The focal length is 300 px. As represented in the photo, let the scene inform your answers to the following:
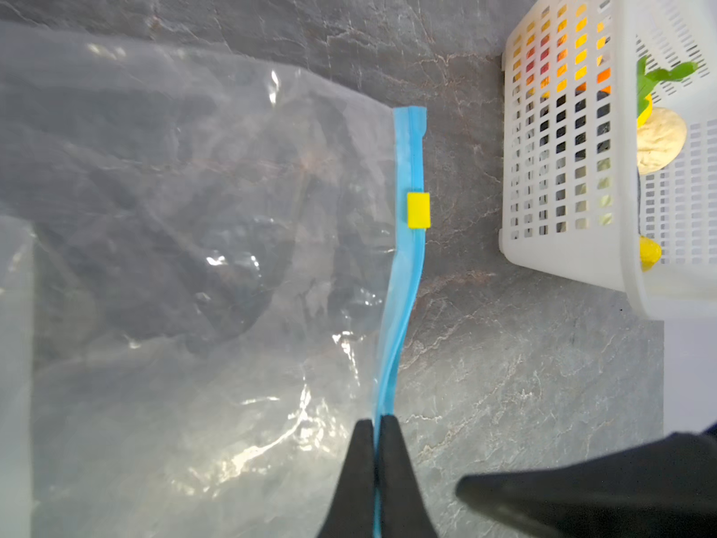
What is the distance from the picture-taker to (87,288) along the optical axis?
12.6cm

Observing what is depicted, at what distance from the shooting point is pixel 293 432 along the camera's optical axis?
0.555 feet

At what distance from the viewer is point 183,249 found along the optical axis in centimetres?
14.3

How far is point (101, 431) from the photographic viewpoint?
12.8cm

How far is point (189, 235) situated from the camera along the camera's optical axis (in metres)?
0.14

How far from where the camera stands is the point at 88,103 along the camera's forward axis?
0.13 meters

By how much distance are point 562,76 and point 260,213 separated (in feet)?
0.73

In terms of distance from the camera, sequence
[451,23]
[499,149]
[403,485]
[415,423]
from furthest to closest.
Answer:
[499,149] > [451,23] > [415,423] > [403,485]

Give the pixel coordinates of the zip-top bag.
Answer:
[167,210]

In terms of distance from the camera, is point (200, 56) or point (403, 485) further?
point (200, 56)

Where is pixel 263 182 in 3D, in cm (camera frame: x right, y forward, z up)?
(-5.0, 16.2, 4.3)

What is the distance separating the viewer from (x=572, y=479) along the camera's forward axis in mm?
96

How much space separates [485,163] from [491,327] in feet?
0.44

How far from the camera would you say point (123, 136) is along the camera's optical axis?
133 millimetres

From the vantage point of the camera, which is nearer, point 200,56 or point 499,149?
point 200,56

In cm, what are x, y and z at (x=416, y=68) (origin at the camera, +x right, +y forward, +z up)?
(4.4, 21.9, 13.8)

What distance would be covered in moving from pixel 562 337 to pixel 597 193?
200 millimetres

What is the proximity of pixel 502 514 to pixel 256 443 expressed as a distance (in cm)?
11.6
